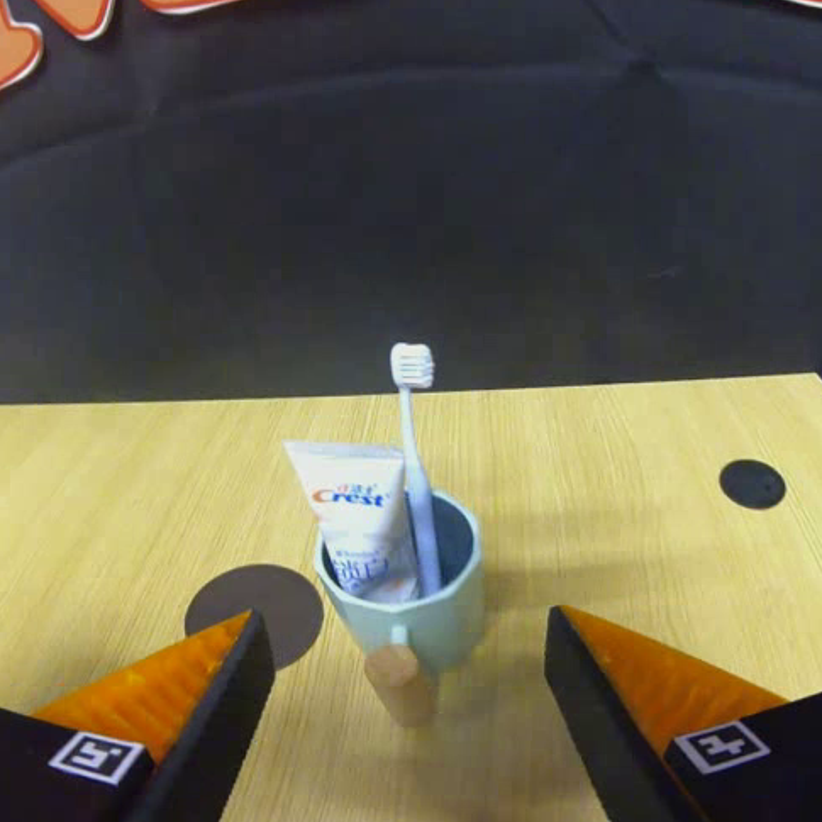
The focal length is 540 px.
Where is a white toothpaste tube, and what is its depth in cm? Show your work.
Pixel: (356, 510)
Edges: (317, 521), (408, 510)
Size in the image = √((408 − 317)² + (521 − 510)²) = 92 px
True size ≈ 3.5 cm
Distance from the camera = focal length × true size / size in the image = 540 × 3.5 / 92 = 20.5 cm
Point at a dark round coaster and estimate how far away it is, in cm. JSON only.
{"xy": [258, 583], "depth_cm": 34.5}
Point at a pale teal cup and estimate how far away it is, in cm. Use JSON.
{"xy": [424, 622], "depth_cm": 22.2}
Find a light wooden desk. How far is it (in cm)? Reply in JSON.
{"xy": [68, 561], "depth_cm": 37.2}
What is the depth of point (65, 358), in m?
0.52
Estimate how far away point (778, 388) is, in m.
0.42
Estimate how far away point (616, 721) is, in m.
0.08
